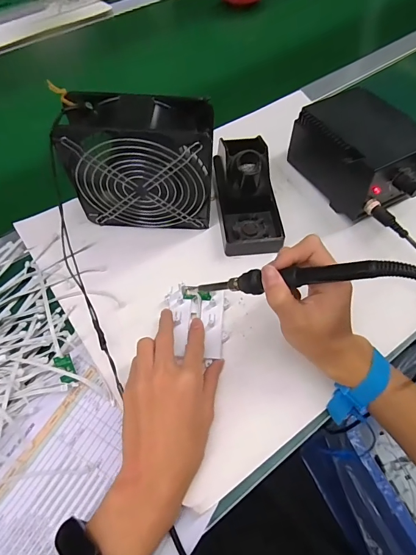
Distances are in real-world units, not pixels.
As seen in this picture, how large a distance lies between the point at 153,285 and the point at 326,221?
0.770ft

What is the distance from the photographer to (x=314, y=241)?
11.50 inches

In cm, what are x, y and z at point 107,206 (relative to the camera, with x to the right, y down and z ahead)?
(-11.6, -8.2, 41.9)

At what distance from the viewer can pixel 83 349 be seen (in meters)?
0.375

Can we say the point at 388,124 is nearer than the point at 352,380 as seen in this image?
No

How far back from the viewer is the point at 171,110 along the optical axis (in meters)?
0.354

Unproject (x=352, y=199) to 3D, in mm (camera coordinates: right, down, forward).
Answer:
(176, -96, 444)

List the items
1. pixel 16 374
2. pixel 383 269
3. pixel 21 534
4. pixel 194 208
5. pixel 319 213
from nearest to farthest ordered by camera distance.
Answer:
pixel 383 269 < pixel 21 534 < pixel 16 374 < pixel 194 208 < pixel 319 213

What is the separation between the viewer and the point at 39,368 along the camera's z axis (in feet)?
1.148

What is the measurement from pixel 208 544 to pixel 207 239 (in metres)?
0.435

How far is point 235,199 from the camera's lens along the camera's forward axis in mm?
447

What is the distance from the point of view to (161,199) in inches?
15.85

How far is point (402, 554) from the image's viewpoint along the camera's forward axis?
17.10 inches

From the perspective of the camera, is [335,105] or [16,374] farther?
[335,105]

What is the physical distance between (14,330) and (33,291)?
0.050 metres

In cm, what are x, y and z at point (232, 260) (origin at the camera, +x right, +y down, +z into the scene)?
(2.9, -2.0, 43.4)

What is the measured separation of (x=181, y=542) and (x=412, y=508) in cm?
52.2

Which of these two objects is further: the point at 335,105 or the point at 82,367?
the point at 335,105

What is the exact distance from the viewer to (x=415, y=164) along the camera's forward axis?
436mm

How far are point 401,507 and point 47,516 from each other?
1.334 ft

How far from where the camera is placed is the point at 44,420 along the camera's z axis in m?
0.344

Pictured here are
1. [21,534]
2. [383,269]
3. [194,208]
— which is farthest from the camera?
[194,208]

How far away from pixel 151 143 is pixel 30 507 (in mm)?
339
